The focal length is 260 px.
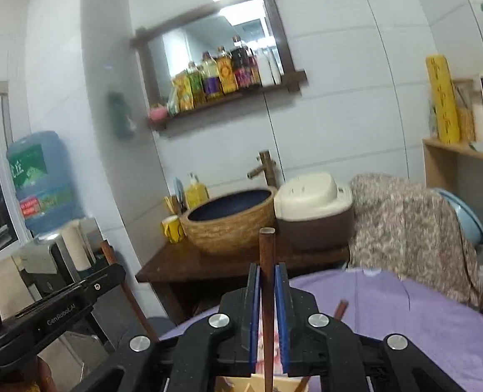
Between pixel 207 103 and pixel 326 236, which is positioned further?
pixel 207 103

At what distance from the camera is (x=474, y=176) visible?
774 millimetres

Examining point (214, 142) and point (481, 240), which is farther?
point (214, 142)

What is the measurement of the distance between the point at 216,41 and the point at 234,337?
1247 mm

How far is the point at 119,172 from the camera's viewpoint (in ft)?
3.17

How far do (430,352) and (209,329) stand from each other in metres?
0.42

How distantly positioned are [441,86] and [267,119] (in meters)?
0.77

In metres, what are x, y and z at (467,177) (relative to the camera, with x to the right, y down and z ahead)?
(1.034, -0.100, 0.834)

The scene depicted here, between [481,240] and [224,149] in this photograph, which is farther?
[224,149]

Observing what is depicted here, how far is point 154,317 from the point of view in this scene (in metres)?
1.02

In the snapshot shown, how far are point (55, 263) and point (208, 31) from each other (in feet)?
3.85

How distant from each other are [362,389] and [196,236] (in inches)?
33.14

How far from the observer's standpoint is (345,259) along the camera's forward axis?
69.9 cm

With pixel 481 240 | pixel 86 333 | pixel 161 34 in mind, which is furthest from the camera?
pixel 161 34

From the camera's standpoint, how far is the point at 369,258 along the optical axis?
0.68 metres

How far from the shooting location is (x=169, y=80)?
3.772 ft

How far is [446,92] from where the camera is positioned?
0.69 metres

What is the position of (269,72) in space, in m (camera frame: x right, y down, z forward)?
(0.103, -0.514, 0.967)

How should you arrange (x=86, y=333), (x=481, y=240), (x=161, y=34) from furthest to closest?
(x=161, y=34)
(x=86, y=333)
(x=481, y=240)

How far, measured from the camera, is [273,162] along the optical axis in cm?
109.3

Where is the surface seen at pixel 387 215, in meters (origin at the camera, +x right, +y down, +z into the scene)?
(0.423, 0.053, 0.658)

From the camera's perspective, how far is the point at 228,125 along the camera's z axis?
1.14 metres

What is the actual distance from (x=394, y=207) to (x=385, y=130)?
52.3 centimetres
